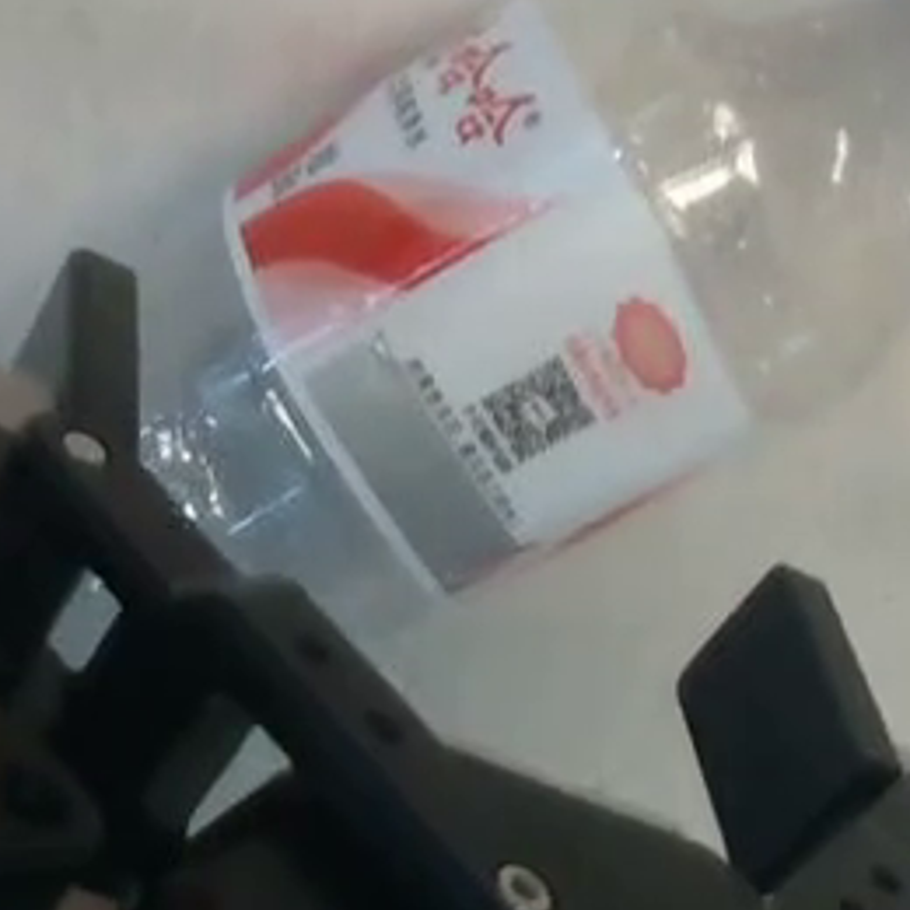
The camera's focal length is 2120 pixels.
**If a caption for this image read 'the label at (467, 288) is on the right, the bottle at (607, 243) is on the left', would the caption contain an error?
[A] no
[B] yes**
[B]

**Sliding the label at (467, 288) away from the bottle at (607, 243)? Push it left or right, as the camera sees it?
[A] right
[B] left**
[B]

